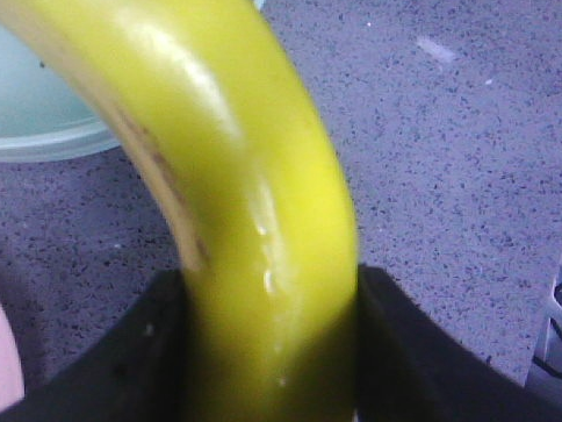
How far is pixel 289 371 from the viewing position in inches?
3.57

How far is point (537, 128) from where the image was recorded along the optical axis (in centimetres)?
32.6

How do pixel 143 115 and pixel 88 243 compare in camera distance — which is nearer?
pixel 143 115

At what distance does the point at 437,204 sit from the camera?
0.997 ft

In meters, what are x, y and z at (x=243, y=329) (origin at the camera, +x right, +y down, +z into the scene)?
(-0.006, 0.018, 0.088)

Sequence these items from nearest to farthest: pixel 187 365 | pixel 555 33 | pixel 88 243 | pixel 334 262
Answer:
pixel 187 365 < pixel 334 262 < pixel 88 243 < pixel 555 33

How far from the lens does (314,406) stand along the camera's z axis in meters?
0.067

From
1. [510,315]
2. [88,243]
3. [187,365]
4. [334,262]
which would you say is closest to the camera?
[187,365]

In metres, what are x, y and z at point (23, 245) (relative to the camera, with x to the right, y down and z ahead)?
(-0.117, 0.016, 0.261)

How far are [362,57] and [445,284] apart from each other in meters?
0.130

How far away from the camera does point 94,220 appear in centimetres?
27.0

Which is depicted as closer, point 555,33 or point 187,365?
point 187,365

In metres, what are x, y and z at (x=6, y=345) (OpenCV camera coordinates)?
(-0.110, 0.054, 0.233)

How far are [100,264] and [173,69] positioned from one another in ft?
0.646

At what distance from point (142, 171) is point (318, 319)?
0.134 feet

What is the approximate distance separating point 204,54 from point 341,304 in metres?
0.049

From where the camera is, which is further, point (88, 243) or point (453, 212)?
point (453, 212)

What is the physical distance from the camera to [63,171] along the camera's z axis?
27.2 centimetres

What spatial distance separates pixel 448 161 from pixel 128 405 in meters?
0.267

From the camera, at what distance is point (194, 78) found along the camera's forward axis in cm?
8.7

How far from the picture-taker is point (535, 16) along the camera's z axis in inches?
13.62

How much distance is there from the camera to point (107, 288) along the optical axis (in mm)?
264

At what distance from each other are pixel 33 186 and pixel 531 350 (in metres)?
0.256
